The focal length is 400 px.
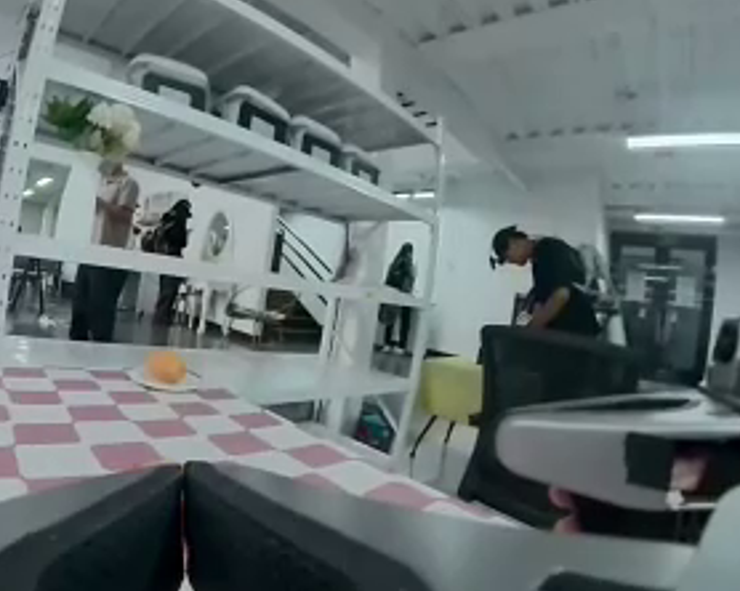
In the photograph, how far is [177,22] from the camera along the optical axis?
1.099m

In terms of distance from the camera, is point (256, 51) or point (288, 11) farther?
point (288, 11)

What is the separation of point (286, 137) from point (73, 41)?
937 millimetres

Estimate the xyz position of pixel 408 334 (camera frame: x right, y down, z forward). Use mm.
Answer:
(620, 608, 6777)

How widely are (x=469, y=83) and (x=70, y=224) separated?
4029 millimetres

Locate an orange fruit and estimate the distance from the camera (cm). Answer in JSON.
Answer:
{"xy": [163, 366], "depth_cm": 71.2}

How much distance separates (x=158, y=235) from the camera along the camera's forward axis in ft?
14.858

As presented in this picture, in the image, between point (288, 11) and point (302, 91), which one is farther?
point (288, 11)

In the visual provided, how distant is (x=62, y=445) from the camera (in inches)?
14.44

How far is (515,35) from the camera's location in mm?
2764

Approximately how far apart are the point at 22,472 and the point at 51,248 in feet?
1.965

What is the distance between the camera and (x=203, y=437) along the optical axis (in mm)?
534

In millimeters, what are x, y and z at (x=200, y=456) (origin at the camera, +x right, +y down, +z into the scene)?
(-202, 214, 470)

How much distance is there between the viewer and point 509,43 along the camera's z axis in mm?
2842

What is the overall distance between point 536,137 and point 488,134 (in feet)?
2.309

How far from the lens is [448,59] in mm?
3217

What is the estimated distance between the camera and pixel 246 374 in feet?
5.066

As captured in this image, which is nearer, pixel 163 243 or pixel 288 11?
pixel 288 11
